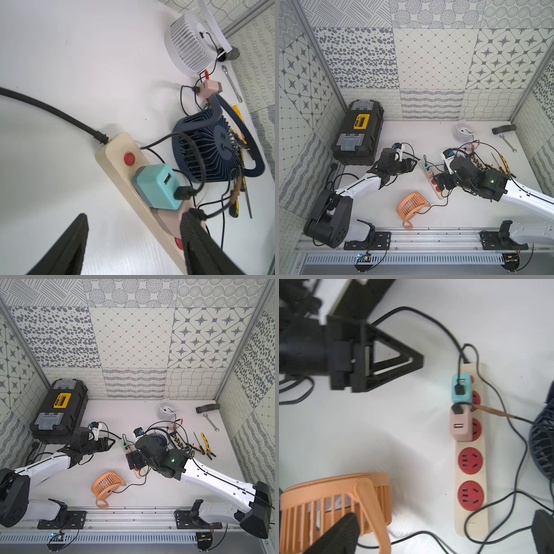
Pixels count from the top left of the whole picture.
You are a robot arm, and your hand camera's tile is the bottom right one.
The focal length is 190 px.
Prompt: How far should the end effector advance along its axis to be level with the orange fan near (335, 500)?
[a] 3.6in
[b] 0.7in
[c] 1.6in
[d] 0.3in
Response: a

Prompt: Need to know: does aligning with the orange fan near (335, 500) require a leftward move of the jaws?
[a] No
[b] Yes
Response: b

